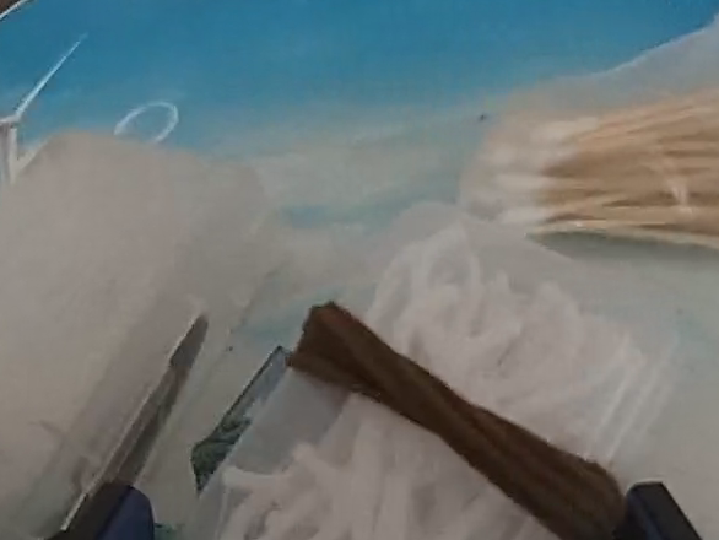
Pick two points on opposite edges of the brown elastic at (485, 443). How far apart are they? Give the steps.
Real size ≈ 5.7 cm
Opposite edges: (303, 324), (616, 529)
Size in the image = √((616 - 303)² + (529 - 324)²) = 374 px
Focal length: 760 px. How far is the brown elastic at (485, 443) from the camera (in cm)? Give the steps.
Distance from the camera = focal length × real size / size in the image = 760 × 5.7 / 374 = 11.6 cm
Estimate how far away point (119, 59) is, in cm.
23.3
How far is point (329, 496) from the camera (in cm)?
11.0
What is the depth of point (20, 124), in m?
0.227
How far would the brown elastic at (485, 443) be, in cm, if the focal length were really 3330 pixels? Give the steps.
Distance from the camera = focal length × real size / size in the image = 3330 × 5.7 / 374 = 50.8 cm
